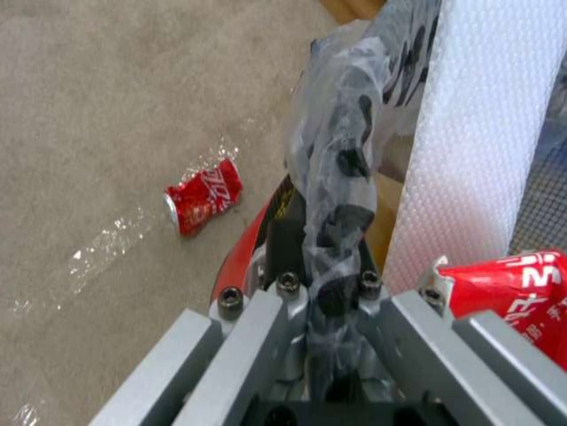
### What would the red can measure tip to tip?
11.8 centimeters

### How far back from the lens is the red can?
47.1 centimeters

